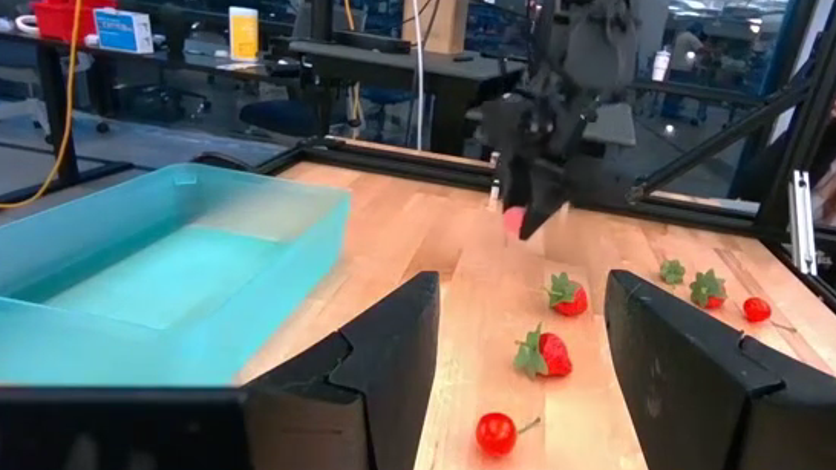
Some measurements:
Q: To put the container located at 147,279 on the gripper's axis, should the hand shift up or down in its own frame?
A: To aim directly at the container located at 147,279, the end effector must shift, in its own frame, down.
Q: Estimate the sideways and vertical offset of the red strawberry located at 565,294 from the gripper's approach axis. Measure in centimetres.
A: Move the gripper 7.0 cm right and 18.2 cm down.
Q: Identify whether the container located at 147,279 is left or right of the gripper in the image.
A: Pretty sure it's left.
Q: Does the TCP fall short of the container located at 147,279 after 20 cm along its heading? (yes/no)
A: Yes
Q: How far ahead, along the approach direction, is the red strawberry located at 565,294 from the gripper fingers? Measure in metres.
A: Estimated 0.324 m.
